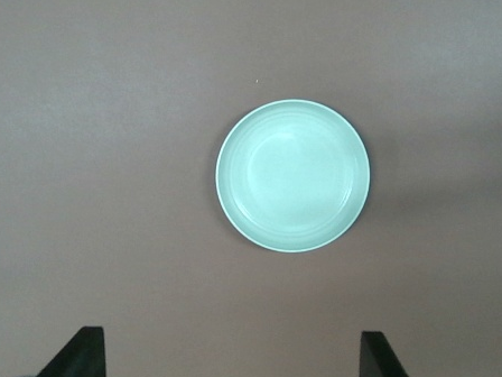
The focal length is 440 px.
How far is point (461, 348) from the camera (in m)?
0.568
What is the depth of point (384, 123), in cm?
52.9
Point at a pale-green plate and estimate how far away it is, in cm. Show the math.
Position in the image: (293, 163)
Edge pixels: (216, 176), (369, 176)
Span in pixels = 369 - 216 = 153 px
Actual span ≈ 18.4 cm
Depth = focal length × actual span / span in pixels = 440 × 18.4 / 153 = 52.9 cm
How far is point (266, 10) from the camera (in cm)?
51.1
